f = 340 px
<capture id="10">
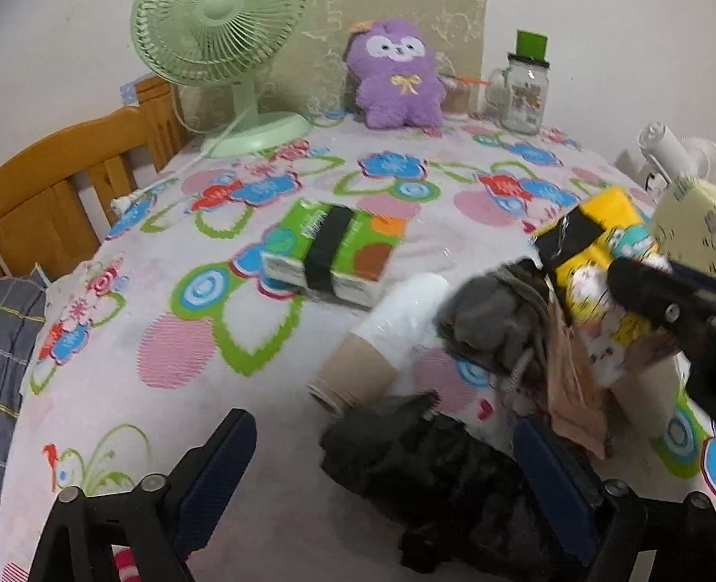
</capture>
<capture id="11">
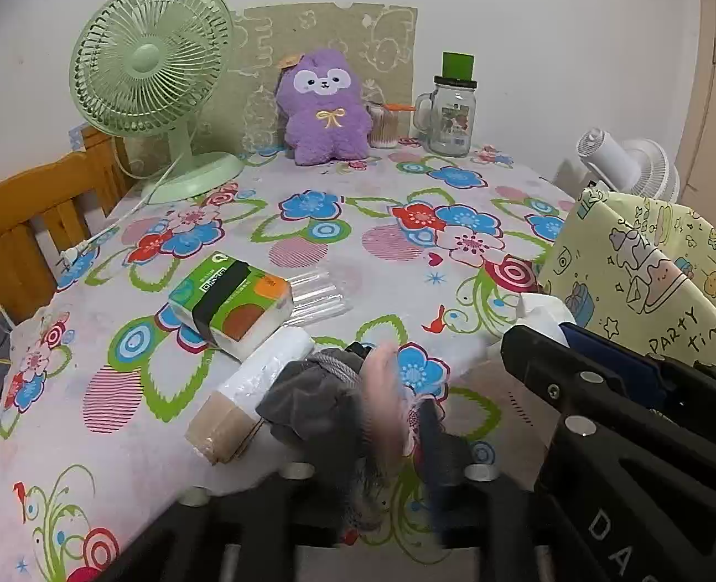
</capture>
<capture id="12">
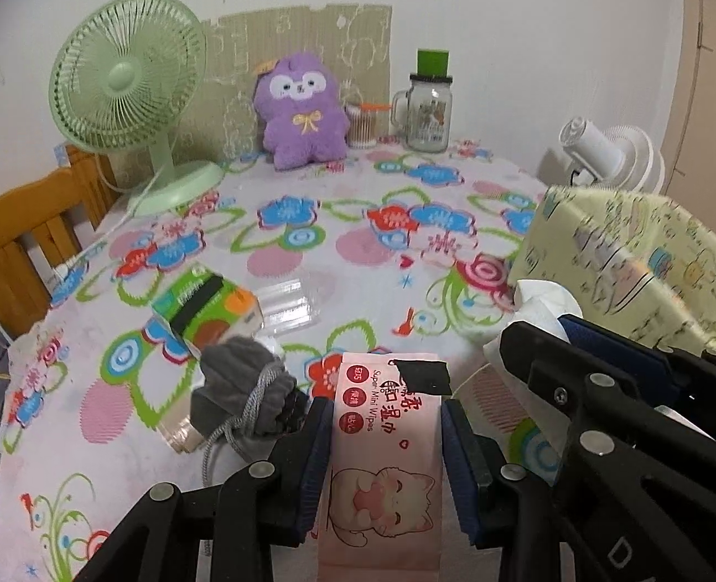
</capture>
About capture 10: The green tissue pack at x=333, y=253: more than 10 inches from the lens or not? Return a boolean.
false
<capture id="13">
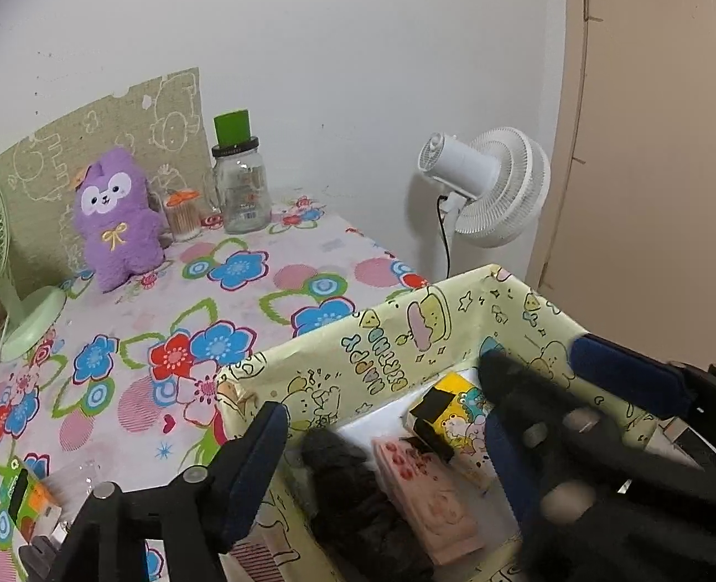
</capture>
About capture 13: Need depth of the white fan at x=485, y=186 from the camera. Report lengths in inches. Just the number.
25.8
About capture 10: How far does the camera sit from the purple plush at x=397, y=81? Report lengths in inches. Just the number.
16.8
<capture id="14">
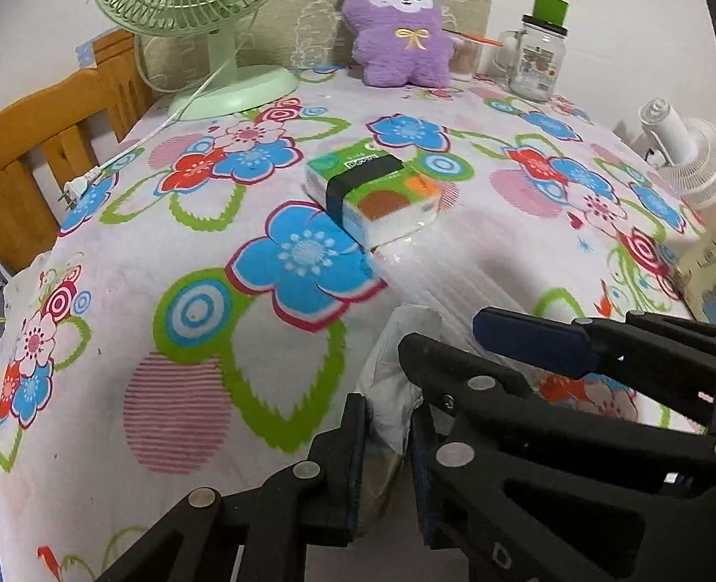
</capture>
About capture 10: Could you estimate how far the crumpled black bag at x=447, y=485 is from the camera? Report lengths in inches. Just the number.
3.7
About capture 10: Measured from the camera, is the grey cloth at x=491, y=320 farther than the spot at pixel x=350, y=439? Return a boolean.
true
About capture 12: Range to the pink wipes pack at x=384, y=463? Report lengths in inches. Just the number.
4.0
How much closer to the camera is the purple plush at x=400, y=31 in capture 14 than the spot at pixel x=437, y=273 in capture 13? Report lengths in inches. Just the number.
27.4
